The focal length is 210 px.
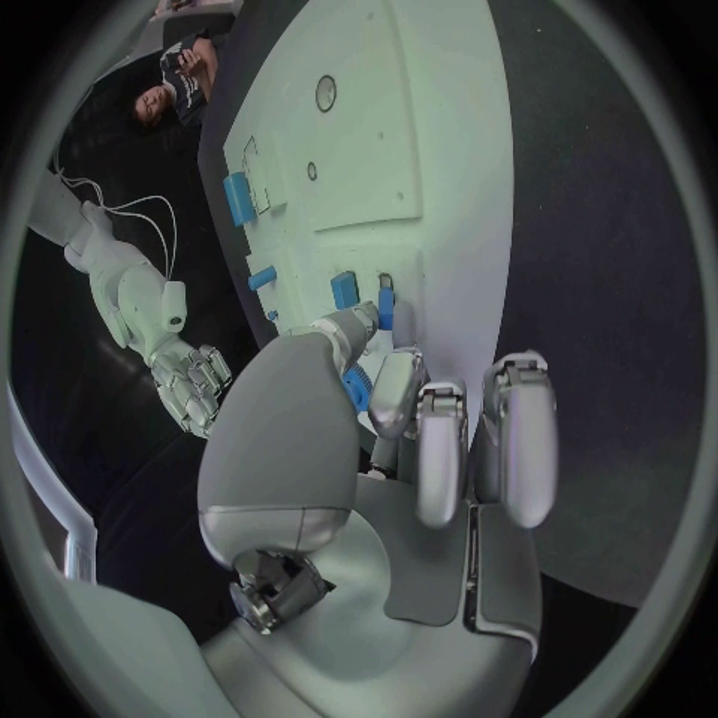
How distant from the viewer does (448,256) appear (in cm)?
11.1

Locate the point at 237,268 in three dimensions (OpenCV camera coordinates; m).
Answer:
(-0.328, -0.193, 0.453)

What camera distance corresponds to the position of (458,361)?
144 millimetres

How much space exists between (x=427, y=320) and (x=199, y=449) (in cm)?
103.4

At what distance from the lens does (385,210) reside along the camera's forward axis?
0.12 meters

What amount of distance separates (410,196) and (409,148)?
23 mm

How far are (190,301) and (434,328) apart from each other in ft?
3.67

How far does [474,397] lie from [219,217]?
61.7cm

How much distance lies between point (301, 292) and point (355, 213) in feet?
0.48

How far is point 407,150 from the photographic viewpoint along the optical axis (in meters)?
0.09

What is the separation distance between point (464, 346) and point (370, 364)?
11.4 centimetres

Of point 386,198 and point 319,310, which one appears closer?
point 386,198

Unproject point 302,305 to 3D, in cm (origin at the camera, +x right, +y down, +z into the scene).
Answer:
(-8.2, -6.0, 27.0)

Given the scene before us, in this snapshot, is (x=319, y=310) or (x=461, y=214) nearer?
(x=461, y=214)

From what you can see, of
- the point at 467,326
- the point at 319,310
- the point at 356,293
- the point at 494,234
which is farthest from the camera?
the point at 319,310

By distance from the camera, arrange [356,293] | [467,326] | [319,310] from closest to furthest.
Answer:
[467,326], [356,293], [319,310]

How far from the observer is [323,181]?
0.448ft

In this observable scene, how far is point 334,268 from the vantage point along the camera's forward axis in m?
0.18

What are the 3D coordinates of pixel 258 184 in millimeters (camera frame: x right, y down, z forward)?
(-120, -162, 183)

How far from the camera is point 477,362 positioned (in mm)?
132

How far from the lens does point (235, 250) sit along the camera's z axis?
405 mm

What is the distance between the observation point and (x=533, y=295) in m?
0.09
